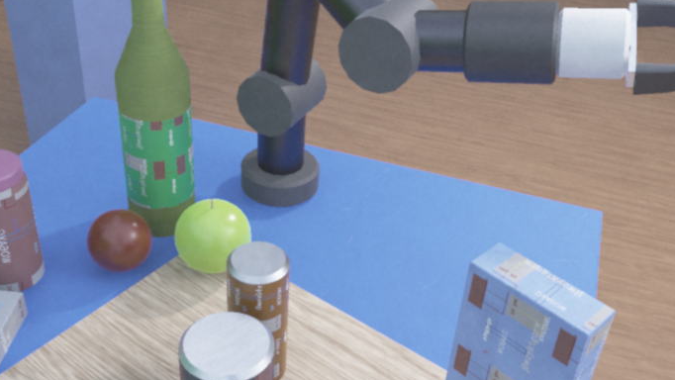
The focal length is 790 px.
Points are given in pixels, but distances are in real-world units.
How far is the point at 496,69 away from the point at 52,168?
0.577 m

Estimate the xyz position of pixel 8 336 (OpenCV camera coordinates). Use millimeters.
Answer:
(-307, 137, 726)

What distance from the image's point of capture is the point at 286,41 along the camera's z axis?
829 mm

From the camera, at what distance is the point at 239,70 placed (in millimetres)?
2691

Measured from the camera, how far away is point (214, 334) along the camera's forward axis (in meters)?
0.609

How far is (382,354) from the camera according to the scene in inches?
29.62

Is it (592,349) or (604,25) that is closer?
(592,349)

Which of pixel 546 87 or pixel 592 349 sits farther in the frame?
pixel 546 87

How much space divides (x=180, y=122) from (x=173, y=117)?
12mm

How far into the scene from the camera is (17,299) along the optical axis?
742 mm

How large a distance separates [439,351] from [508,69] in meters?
0.278

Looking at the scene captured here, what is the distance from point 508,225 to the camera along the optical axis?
36.97 inches

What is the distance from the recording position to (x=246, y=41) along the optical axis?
2.892 m

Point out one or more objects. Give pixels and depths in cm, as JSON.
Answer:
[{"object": "box", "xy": [521, 348], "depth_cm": 57.8}, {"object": "ball", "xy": [119, 240], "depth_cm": 78.4}, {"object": "bottle", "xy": [154, 109], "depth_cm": 78.4}]

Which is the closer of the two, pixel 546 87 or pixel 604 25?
pixel 604 25

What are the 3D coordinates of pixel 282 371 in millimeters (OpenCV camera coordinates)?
(-50, 164, 711)

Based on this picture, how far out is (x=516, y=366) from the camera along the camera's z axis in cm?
58.9

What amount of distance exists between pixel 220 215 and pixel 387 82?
223mm
